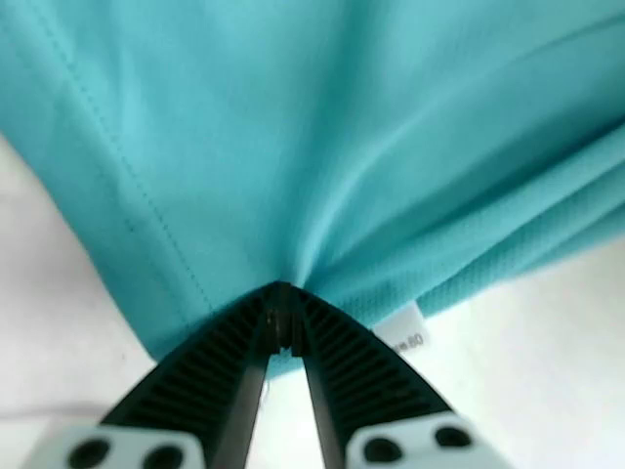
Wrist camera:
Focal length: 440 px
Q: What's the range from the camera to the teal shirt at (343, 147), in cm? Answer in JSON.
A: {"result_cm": 11}
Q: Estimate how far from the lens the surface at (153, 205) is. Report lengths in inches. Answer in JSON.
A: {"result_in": 5}
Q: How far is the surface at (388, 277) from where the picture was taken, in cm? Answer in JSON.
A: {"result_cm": 13}
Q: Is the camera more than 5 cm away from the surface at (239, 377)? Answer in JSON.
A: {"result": true}
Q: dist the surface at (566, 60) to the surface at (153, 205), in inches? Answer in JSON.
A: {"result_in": 4}
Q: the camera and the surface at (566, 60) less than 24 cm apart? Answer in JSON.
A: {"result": true}
